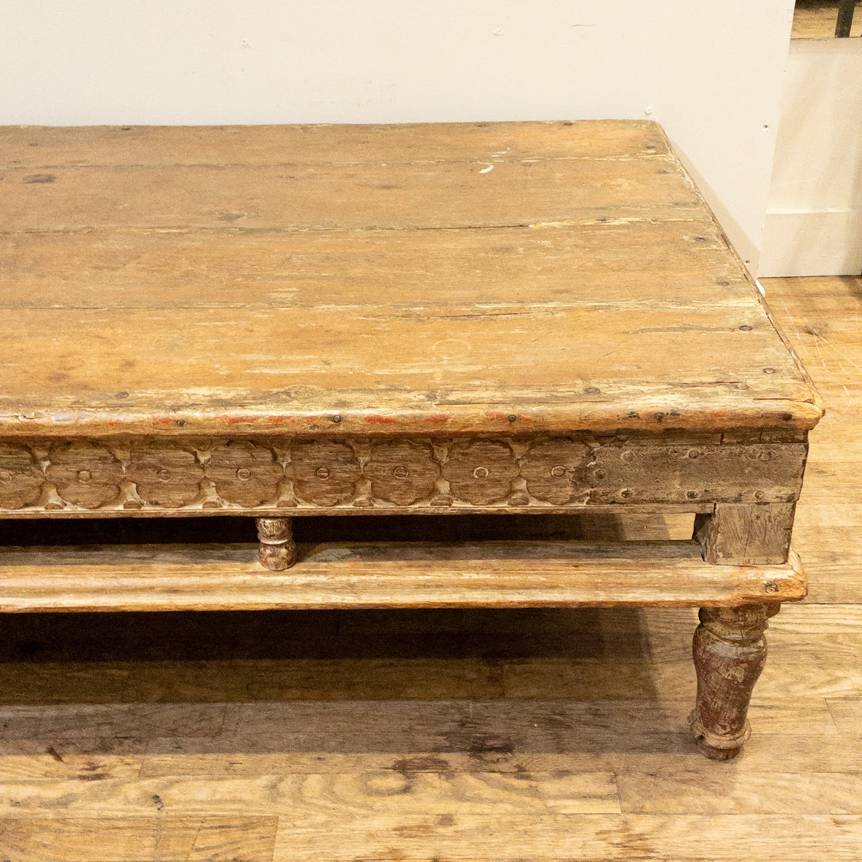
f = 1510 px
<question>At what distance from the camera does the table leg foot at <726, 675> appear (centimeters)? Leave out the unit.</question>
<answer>151.5</answer>
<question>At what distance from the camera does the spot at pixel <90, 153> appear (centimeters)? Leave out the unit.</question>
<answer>190.9</answer>
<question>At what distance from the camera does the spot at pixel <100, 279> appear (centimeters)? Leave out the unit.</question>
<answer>157.7</answer>
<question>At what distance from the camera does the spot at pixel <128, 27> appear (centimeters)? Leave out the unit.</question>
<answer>198.1</answer>
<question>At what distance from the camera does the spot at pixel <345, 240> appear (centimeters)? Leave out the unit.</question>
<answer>166.1</answer>
